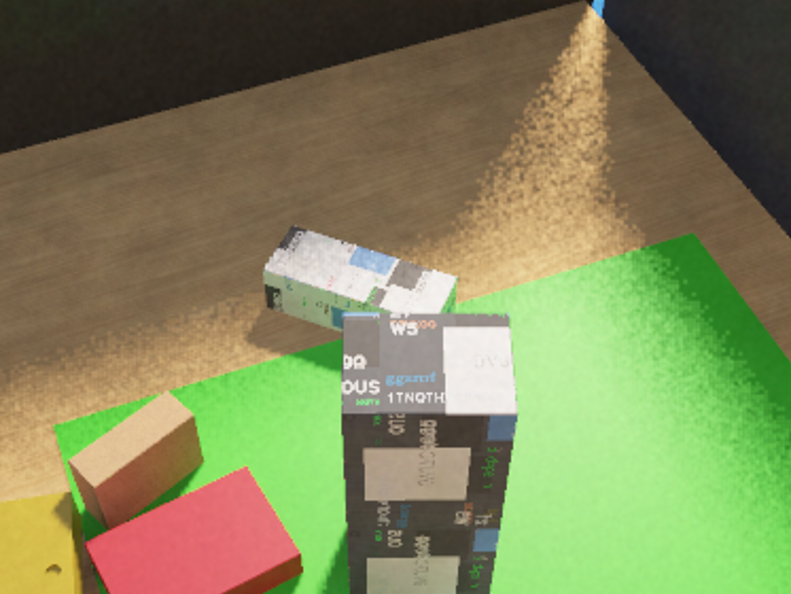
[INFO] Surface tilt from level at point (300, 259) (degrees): 0
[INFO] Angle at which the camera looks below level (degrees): 49
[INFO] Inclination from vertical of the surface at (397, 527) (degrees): 0
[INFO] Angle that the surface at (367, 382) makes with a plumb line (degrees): 90
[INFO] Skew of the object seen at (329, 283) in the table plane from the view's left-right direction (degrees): 23
